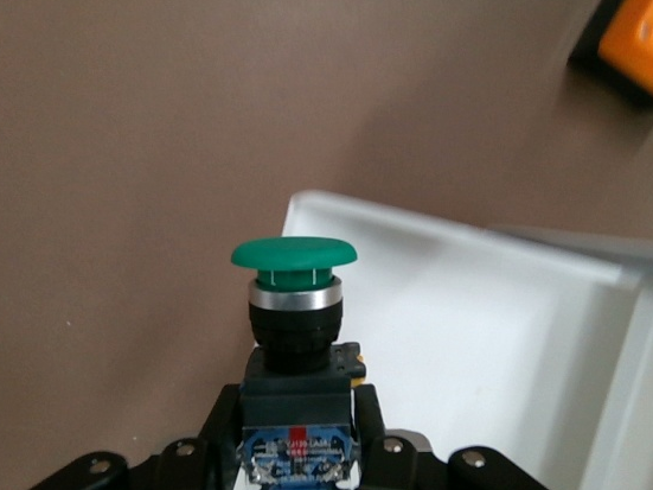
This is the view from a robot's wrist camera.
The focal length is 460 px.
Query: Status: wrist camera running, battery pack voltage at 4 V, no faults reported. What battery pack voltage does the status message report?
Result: 4 V
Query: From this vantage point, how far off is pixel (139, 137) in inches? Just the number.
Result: 11.7
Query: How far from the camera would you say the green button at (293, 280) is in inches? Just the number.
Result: 5.2
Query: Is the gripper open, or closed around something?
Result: Closed around a push button
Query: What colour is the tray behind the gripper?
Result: White
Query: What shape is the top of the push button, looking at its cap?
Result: Round, like a mushroom
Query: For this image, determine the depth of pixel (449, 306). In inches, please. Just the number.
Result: 12.8
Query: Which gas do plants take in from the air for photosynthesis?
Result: Carbon dioxide
